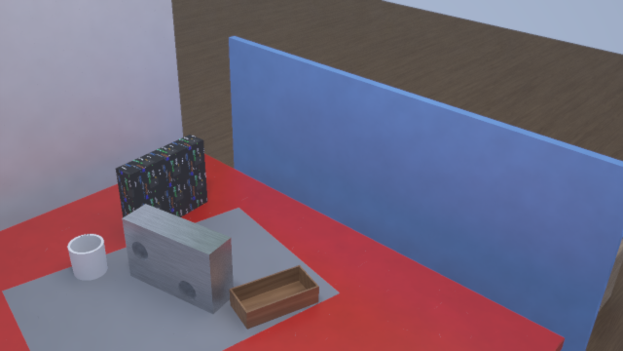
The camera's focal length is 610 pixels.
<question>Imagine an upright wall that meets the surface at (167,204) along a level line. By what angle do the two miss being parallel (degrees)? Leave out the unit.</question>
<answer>0</answer>
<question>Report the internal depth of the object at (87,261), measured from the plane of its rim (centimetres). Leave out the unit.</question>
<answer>6</answer>
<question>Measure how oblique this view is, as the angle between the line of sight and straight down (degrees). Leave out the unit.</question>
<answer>61</answer>
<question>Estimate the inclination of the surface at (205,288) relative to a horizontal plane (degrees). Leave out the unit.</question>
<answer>90</answer>
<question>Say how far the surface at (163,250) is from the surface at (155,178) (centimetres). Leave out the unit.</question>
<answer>22</answer>
